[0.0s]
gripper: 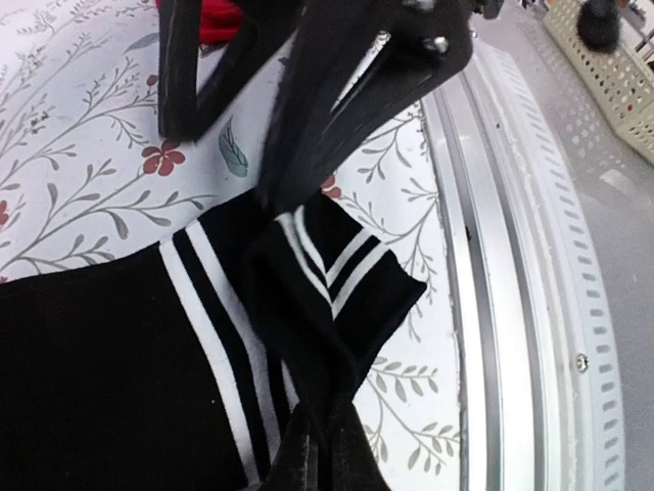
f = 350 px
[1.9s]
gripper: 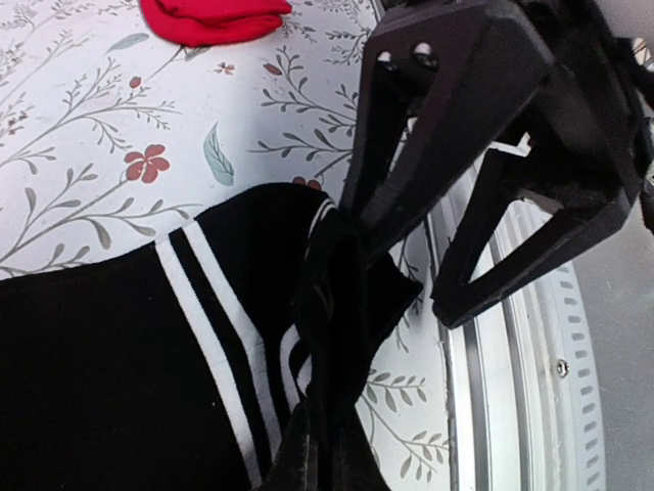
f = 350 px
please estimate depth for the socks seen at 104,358 Approx. 3.1 inches.
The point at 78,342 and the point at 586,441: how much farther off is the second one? Approx. 2.3 inches.
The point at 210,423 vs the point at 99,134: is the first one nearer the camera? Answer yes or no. Yes.
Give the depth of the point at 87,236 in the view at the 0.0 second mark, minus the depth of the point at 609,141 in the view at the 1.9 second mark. 1.3 inches.
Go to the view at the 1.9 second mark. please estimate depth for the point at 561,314 Approx. 6.6 inches.
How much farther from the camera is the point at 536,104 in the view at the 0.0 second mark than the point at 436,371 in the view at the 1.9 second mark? 4.8 inches.
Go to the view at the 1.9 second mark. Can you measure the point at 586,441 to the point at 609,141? Approx. 6.7 inches.
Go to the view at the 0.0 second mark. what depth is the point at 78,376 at Approx. 2.9 inches.
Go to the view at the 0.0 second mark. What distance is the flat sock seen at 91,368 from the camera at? Approx. 3.0 inches.
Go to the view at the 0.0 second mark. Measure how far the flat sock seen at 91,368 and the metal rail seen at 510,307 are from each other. Approx. 6.4 inches.
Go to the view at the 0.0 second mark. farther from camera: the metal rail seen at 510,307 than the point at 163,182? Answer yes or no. Yes.
